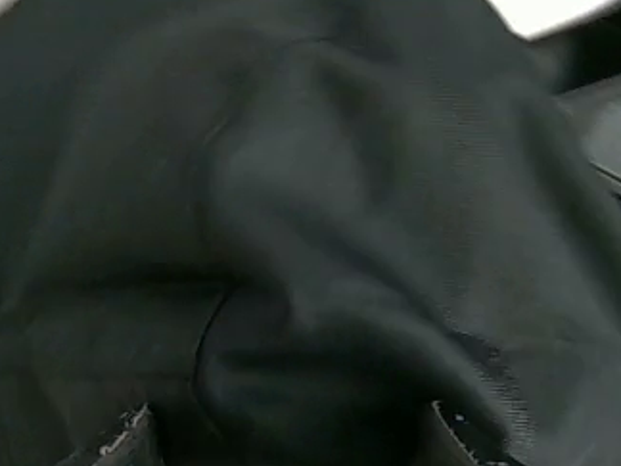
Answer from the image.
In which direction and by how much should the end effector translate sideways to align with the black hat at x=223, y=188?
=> 11 millimetres to the left, approximately.
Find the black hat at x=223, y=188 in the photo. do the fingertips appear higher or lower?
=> In the photo, the fingertips appear lower than the black hat at x=223, y=188.
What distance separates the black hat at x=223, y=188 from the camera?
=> 135 millimetres.
